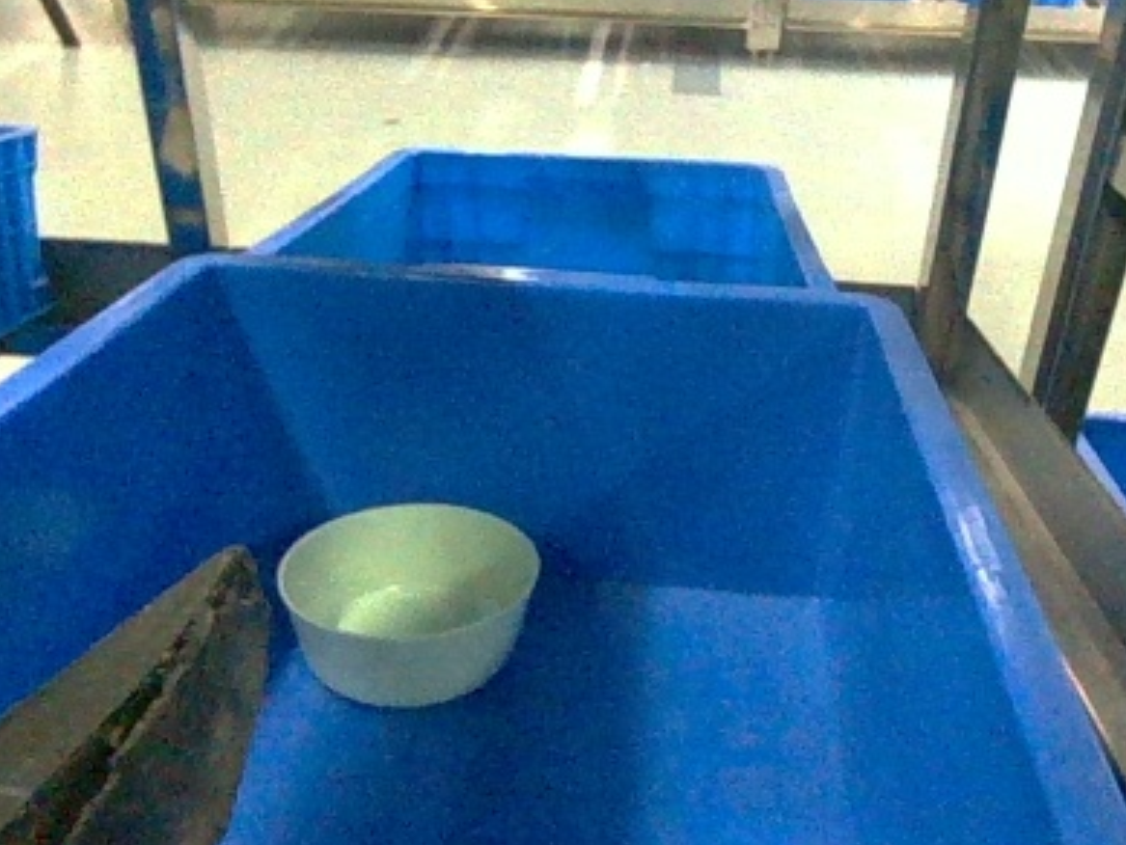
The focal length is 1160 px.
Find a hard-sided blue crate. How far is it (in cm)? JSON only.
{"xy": [672, 221], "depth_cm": 100.3}
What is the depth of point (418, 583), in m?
0.59
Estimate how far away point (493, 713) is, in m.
0.52
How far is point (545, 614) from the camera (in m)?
0.59
